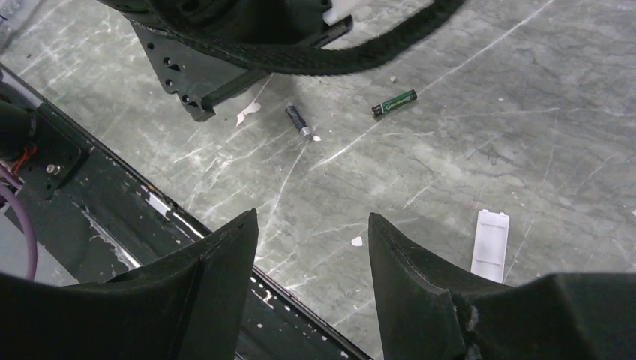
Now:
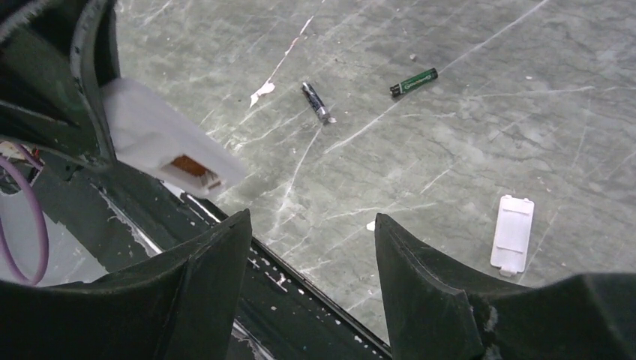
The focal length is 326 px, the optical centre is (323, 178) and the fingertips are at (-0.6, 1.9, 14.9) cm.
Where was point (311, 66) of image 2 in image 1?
[296, 87]
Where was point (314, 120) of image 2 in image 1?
[300, 138]
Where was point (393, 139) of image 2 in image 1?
[376, 156]
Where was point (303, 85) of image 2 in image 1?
[287, 105]
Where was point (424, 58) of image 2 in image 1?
[404, 80]
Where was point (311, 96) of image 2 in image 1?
[293, 117]
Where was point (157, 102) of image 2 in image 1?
[143, 120]
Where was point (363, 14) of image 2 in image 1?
[346, 38]
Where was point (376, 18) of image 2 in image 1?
[358, 42]
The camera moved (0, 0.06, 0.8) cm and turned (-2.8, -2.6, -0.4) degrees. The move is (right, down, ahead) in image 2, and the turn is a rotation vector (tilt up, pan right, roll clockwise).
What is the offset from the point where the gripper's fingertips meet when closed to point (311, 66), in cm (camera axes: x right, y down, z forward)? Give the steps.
Same point in image 1: (296, 87)
Lens distortion: small
Corrected for the turn = (296, 87) rotated by (2.8, 2.6, 0.4) degrees = (311, 70)
Parallax in y = 70 - 66 = 4 px, too small to triangulate
Depth by eye ≈ 32.8 cm
Right of the camera = (x - centre x) · depth / focal length = (311 - 323) · 32.8 / 326 = -1.2 cm
Down from the camera = (y - centre y) · depth / focal length = (66 - 178) · 32.8 / 326 = -11.3 cm
From the fingertips = (right, down, depth) - fingertips = (-1.2, -11.3, 32.8) - (-0.6, 1.9, 14.9) = (-0.6, -13.2, 17.9) cm
Would closing now pinch that exact spot? no
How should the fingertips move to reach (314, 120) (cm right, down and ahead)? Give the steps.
Same point in image 1: (300, 138)
Lens distortion: small
Corrected for the turn = (300, 138) rotated by (2.8, 2.6, 0.4) degrees = (315, 122)
Parallax in y = 122 - 120 = 2 px, too small to triangulate
Depth by eye ≈ 31.6 cm
Right of the camera = (x - centre x) · depth / focal length = (314 - 323) · 31.6 / 326 = -0.9 cm
Down from the camera = (y - centre y) · depth / focal length = (120 - 178) · 31.6 / 326 = -5.6 cm
From the fingertips = (right, down, depth) - fingertips = (-0.9, -5.6, 31.6) - (-0.6, 1.9, 14.9) = (-0.3, -7.5, 16.7) cm
Would closing now pinch that exact spot? no
